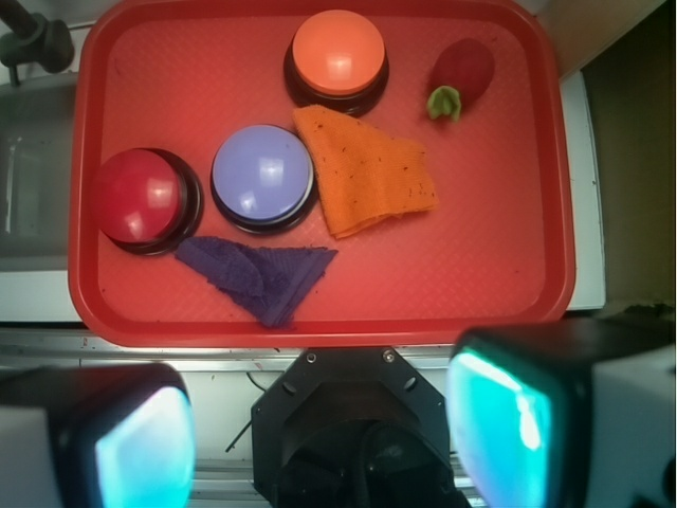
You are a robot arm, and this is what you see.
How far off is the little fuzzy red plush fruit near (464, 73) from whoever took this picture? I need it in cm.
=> 25.9 cm.
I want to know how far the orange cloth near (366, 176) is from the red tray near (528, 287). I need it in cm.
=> That's roughly 17.3 cm.
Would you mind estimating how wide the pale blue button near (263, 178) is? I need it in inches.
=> Approximately 3.1 in.
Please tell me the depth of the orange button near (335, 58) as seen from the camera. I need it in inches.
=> Roughly 10.7 in from the viewpoint.
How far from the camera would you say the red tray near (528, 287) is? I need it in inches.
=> 11.7 in, roughly.
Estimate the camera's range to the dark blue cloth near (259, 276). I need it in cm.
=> Somewhere near 27.8 cm.
